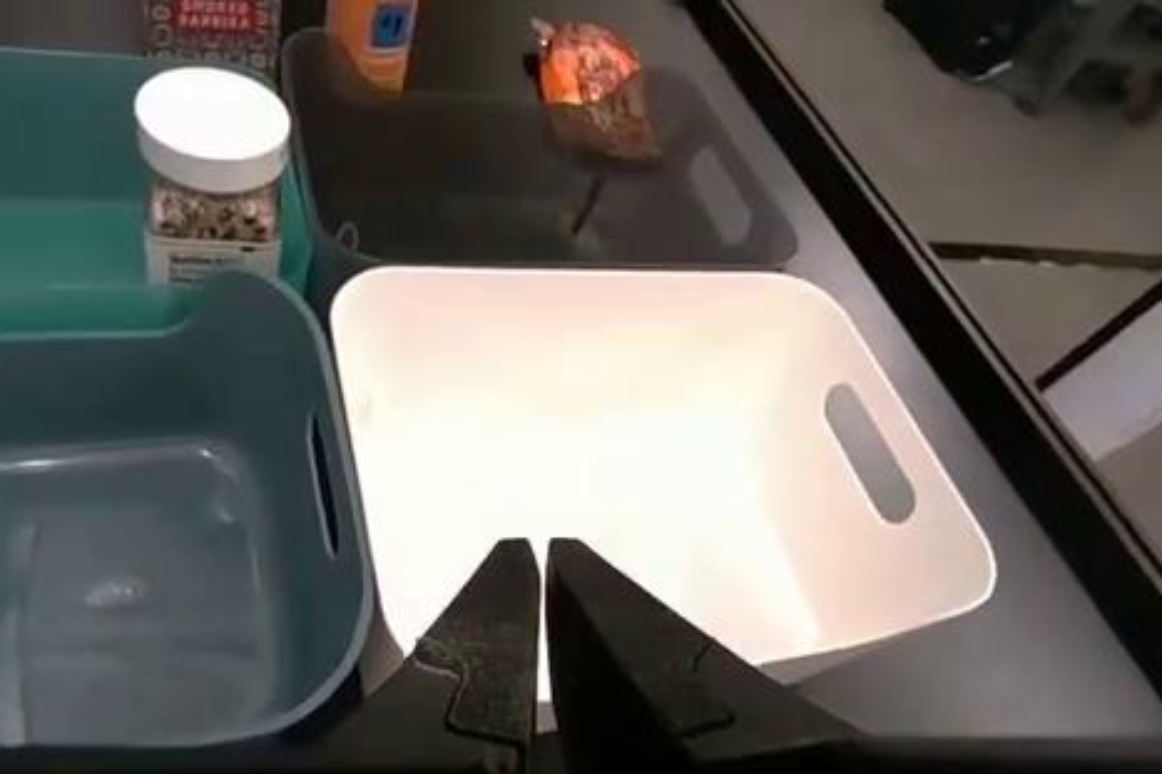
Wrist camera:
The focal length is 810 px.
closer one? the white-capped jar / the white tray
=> the white-capped jar
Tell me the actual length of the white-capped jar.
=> approximately 5.9 cm
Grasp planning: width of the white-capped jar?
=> approximately 3.8 cm
